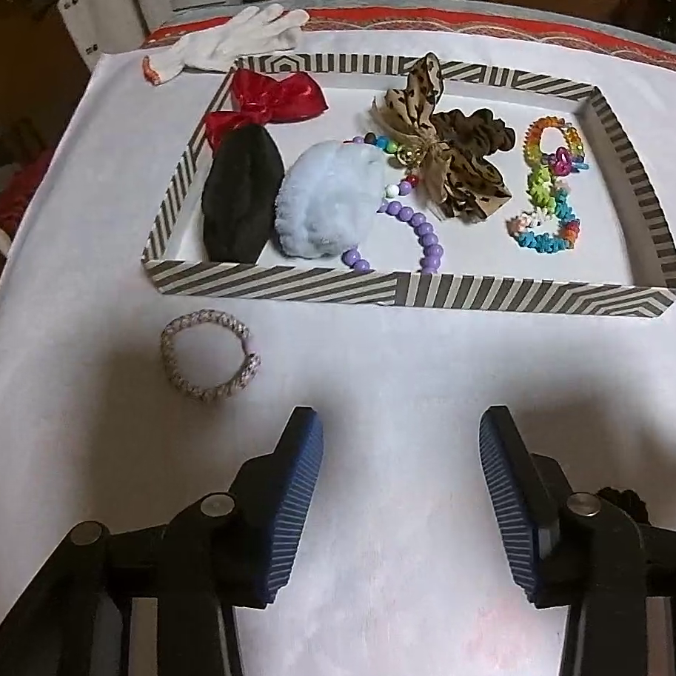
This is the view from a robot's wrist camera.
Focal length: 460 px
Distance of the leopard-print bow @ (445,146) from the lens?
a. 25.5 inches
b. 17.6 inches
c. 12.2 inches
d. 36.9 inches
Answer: c. 12.2 inches
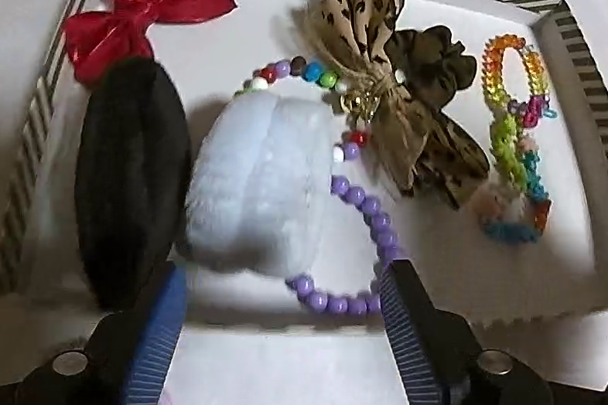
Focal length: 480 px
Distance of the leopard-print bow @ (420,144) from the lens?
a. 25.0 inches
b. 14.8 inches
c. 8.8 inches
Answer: c. 8.8 inches
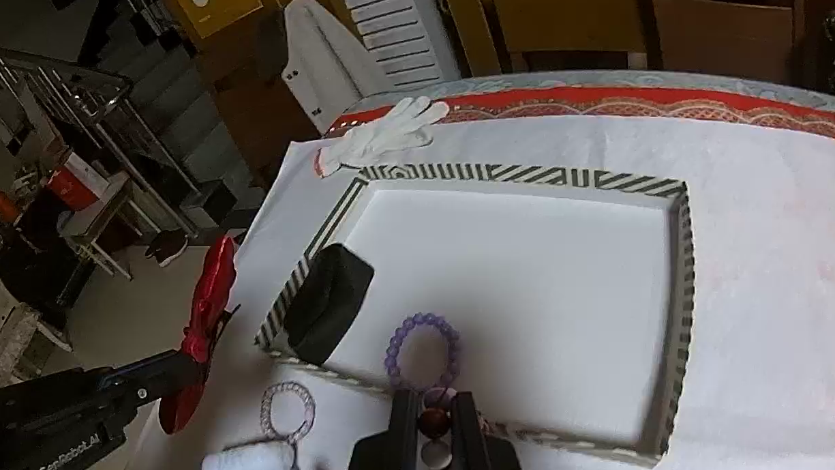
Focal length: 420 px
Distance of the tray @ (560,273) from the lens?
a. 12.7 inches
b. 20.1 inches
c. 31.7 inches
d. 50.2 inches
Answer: a. 12.7 inches
